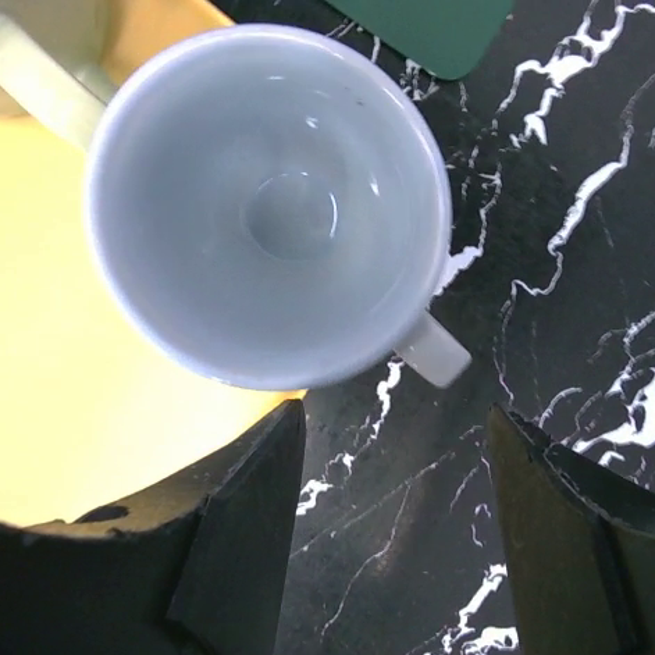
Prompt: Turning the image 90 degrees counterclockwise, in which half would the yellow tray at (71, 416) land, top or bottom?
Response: bottom

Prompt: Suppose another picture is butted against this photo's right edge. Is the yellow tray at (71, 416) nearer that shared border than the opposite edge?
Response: no

